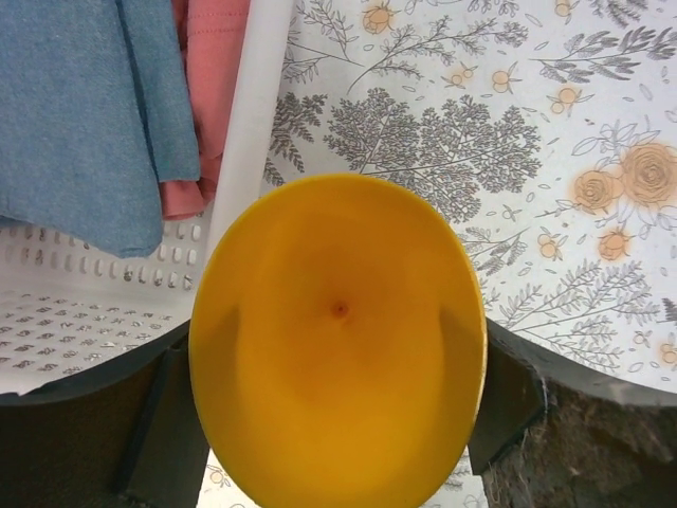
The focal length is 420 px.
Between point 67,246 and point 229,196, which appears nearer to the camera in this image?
point 229,196

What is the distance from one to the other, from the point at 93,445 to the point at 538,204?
0.281 metres

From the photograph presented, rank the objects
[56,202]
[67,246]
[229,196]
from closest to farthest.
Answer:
[229,196]
[56,202]
[67,246]

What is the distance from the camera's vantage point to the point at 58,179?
196 mm

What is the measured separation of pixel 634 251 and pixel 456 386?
24.4 centimetres

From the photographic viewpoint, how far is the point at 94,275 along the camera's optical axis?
262mm

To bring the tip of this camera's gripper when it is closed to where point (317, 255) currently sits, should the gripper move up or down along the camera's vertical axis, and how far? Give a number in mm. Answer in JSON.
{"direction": "up", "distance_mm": 20}

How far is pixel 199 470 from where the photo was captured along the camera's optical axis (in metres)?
0.110

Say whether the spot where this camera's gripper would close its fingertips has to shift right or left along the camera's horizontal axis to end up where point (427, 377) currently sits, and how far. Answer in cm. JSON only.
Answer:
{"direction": "right", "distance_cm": 2.4}

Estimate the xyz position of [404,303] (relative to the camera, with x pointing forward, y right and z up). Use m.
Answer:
(0.124, 0.019, -0.013)

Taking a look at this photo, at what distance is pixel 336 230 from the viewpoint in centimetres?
12.1

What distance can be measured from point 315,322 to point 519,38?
0.852ft

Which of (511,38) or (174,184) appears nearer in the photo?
(174,184)

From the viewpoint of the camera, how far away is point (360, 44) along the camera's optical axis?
0.909 ft

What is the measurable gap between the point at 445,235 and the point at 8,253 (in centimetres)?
28.4

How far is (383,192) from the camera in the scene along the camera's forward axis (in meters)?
0.106

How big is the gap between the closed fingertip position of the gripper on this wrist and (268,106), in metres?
0.088

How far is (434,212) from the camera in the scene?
0.102 meters

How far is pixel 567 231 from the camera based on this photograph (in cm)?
27.7

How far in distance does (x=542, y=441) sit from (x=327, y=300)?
0.249 ft

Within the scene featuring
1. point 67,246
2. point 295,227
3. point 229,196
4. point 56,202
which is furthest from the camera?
point 67,246

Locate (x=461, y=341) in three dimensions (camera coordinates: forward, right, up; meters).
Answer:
(0.107, 0.031, -0.021)

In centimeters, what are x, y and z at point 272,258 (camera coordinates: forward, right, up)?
(11.9, -2.0, 0.0)

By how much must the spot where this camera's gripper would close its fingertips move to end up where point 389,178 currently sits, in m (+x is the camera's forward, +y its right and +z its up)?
(0.125, 0.032, 0.072)

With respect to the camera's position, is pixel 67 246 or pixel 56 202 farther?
pixel 67 246

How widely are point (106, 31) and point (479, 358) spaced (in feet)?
0.582

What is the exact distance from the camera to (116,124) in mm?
174
